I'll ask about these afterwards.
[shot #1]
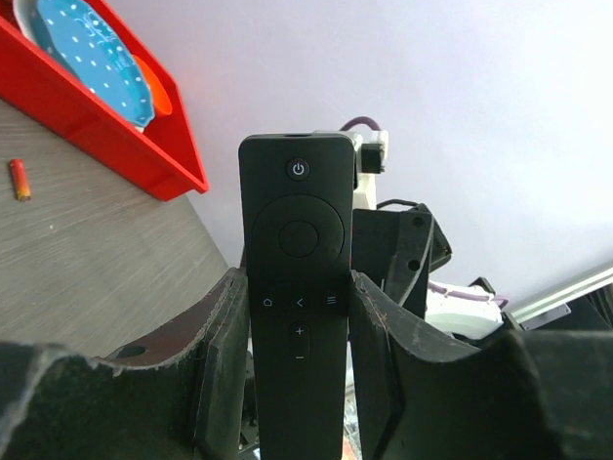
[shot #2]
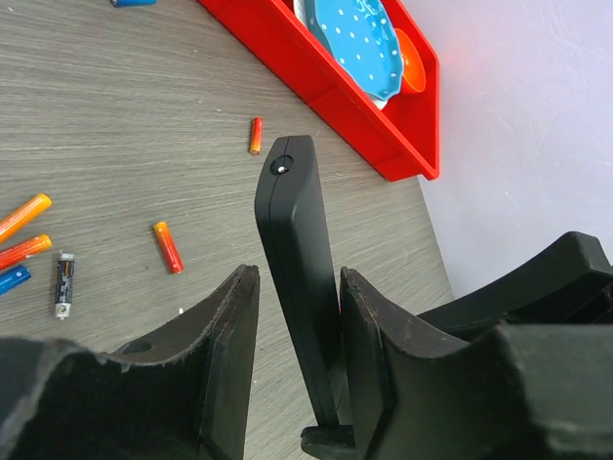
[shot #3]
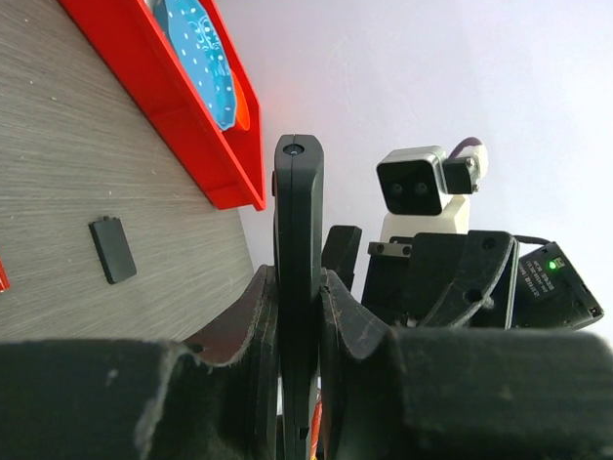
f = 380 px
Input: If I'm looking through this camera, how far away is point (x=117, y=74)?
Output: approx. 41.5 cm
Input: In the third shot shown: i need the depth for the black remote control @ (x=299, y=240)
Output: approx. 9.8 cm
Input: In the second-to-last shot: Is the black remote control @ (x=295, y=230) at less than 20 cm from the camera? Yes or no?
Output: yes
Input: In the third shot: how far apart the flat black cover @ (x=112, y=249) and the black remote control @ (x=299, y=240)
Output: approx. 29.7 cm
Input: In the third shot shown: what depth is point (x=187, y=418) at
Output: approx. 3.5 cm
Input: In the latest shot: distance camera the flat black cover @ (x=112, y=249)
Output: approx. 34.0 cm
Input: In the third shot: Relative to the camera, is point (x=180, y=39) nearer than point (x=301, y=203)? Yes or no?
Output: no
